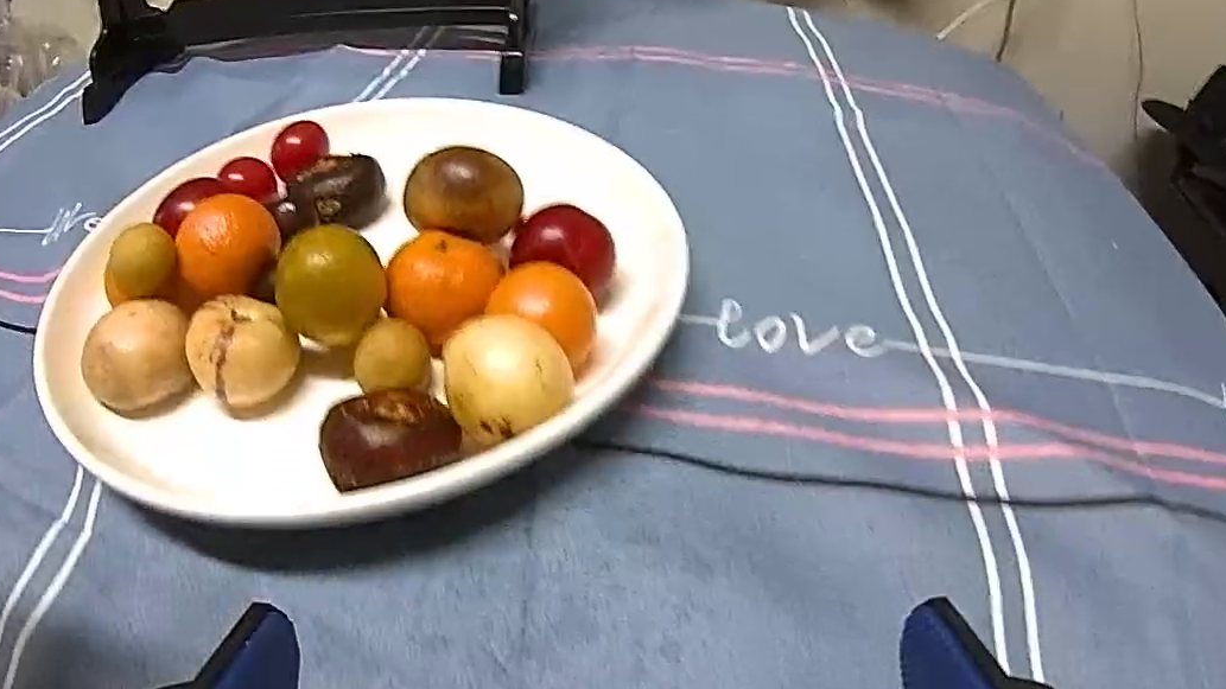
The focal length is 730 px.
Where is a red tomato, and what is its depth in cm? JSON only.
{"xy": [557, 235], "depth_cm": 25.2}
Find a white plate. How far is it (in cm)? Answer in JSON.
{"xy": [188, 459], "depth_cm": 21.5}
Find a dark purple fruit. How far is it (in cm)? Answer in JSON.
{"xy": [379, 438], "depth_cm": 19.0}
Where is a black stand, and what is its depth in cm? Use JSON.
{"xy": [141, 37], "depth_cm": 46.1}
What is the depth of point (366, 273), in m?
0.22
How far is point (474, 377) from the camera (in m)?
0.20
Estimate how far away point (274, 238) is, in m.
0.25
